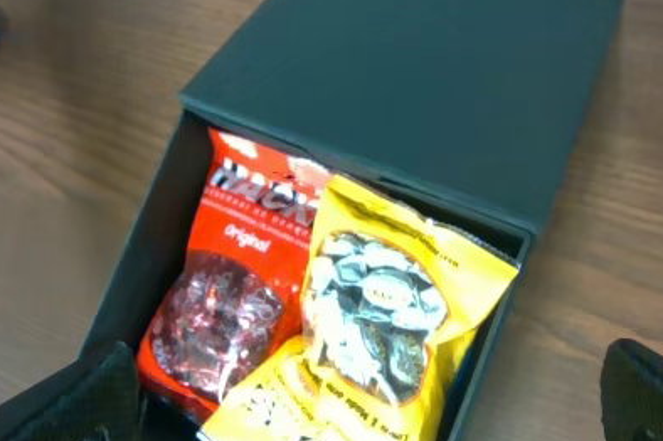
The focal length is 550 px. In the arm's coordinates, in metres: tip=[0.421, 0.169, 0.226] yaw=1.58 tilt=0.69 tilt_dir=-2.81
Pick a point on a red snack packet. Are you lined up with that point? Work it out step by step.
Red snack packet: pixel (226, 318)
Where the gripper would land, going straight down: (455, 338)
Error right in the picture ≈ -0.126 m
Error up in the picture ≈ 0.006 m
Picture right, in the arm's axes = (cos(yaw), sin(yaw)) = (cos(1.58), sin(1.58)) = (-0.009, 1.000)
Picture up, in the arm's axes = (-sin(yaw), cos(yaw)) = (-1.000, -0.009)
Move = error right * picture right + error up * picture up = -0.126 * (-0.009, 1.000) + 0.006 * (-1.000, -0.009) = (-0.005, -0.126) m
Target = tip + move = (0.421, 0.169) + (-0.005, -0.126) = (0.416, 0.043) m
Length of the move = sqrt((-0.005)^2 + (-0.126)^2) = 0.126 m
Lined up (within 0.02 m)? 0.126 >= 0.02, so no
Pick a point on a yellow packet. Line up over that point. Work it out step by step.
Yellow packet: pixel (323, 423)
Where the gripper would land, going straight down: (455, 338)
Error right in the picture ≈ -0.063 m
Error up in the picture ≈ -0.040 m
Picture right, in the arm's axes = (cos(yaw), sin(yaw)) = (cos(1.58), sin(1.58)) = (-0.009, 1.000)
Picture up, in the arm's axes = (-sin(yaw), cos(yaw)) = (-1.000, -0.009)
Move = error right * picture right + error up * picture up = -0.063 * (-0.009, 1.000) + (-0.040) * (-1.000, -0.009) = (0.041, -0.063) m
Target = tip + move = (0.421, 0.169) + (0.041, -0.063) = (0.462, 0.106) m
Length of the move = sqrt(0.041^2 + (-0.063)^2) = 0.075 m
Already lined up (within 0.02 m)? 0.075 >= 0.02, so no
